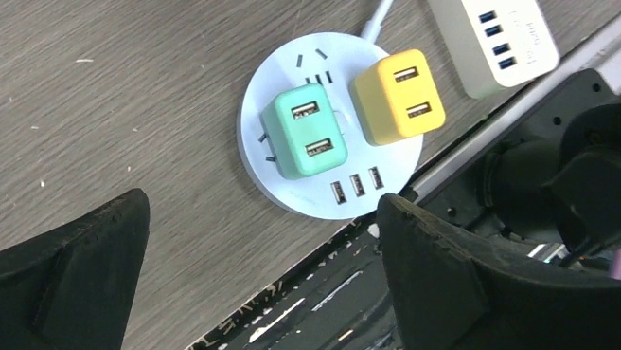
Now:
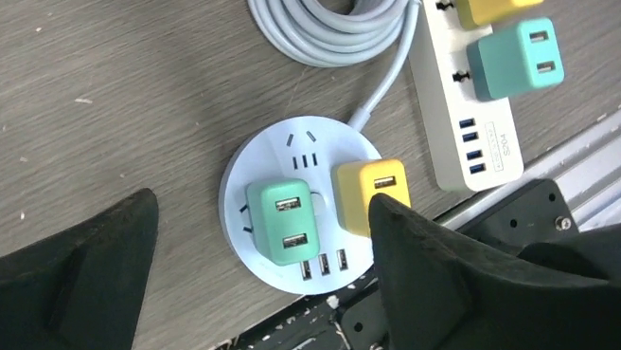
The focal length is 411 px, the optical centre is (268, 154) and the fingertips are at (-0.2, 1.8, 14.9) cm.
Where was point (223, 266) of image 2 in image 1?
[253, 208]
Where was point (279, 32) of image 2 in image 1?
out of view
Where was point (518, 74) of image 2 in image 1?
out of view
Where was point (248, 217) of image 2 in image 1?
[269, 146]
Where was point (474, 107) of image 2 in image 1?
out of view
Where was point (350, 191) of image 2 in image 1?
[371, 99]
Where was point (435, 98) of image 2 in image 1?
out of view
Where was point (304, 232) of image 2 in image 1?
[327, 138]
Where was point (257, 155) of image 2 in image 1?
[266, 77]
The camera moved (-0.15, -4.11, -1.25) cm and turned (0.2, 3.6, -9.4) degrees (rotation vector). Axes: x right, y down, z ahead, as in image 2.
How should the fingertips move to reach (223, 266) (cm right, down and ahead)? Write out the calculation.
Match in image 1: (253, 208)
Lens distortion: small
Without the rotation = (253, 208) rotated by (-0.2, -3.6, 9.4) degrees = (218, 204)
Parallax in y = 204 - 266 = -62 px
Pixels from centre = 204 - 154 = 50 px
Depth = (focal length * move down - pixels from centre * move ahead) / parallax = (411 * (-4.11) - 50 * (-1.25)) / (-62) = (-1689.21 - (-62.5)) / (-62) = -1626.71 / (-62) = 26.2 cm
Right of the camera = (x - centre x) * depth / focal length = (223 - 268) * 26.2 / 411 = -2.9 cm
Down from the camera = (y - centre y) * depth / focal length = (266 - 154) * 26.2 / 411 = 7.1 cm
Offset = (right, down, depth) - fingertips = (-2.9, 7.1, 26.2) - (-0.2, 1.8, 14.9) = (-2.7, 5.3, 11.3) cm
If I closed now, would that point be between the fingertips? no
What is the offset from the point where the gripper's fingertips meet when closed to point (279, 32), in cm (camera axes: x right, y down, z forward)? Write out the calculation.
Match in image 1: out of view, so can't triangulate
Depth ~ 26.0 cm
Right of the camera = (x - centre x) * depth / focal length = (279 - 268) * 26.0 / 411 = 0.7 cm
Down from the camera = (y - centre y) * depth / focal length = (32 - 154) * 26.0 / 411 = -7.7 cm
Offset = (right, down, depth) - fingertips = (0.7, -7.7, 26.0) - (-0.2, 1.8, 14.9) = (0.9, -9.5, 11.1) cm
If I closed now, would that point be between the fingertips? no
